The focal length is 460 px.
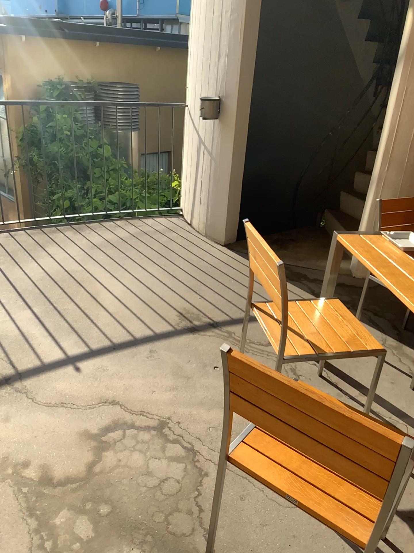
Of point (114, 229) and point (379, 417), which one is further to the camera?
point (114, 229)

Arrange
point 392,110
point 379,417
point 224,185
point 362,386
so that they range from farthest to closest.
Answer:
point 224,185, point 392,110, point 362,386, point 379,417

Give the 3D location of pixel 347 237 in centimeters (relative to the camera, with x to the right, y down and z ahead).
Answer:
(66, -18, 218)

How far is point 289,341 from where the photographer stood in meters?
1.88

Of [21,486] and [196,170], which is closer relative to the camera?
[21,486]

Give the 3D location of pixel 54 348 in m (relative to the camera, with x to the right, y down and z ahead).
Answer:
(-0.82, 0.39, 2.45)

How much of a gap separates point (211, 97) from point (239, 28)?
545 millimetres

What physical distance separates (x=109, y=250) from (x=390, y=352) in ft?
7.10

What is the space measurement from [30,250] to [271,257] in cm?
230

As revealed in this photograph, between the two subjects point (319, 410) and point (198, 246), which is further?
point (198, 246)

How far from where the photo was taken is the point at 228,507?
65.7 inches

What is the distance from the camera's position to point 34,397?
2.10m

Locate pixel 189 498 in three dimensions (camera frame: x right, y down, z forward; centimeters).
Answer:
(-7, 82, 169)

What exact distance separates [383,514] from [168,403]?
4.00 feet

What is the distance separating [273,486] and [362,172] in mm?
3802

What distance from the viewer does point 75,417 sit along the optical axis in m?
2.01

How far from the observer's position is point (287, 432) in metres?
1.11

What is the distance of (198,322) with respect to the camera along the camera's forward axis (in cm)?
281

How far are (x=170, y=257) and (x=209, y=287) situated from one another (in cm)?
56

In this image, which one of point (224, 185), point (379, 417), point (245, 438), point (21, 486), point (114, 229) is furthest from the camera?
point (114, 229)

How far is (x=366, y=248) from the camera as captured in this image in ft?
6.86

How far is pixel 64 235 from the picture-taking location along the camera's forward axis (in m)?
3.89

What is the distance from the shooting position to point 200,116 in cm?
388
